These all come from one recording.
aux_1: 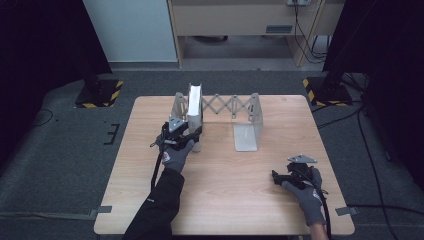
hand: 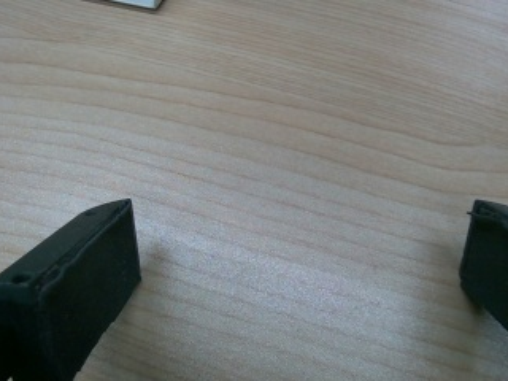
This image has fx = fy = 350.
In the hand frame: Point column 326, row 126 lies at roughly 12 centimeters from the camera.
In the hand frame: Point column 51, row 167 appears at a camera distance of 12 centimeters.
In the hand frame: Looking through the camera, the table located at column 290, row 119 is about 12 centimeters away.
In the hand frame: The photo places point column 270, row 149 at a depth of 12 centimeters.
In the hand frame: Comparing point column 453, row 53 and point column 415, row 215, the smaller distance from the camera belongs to point column 415, row 215.
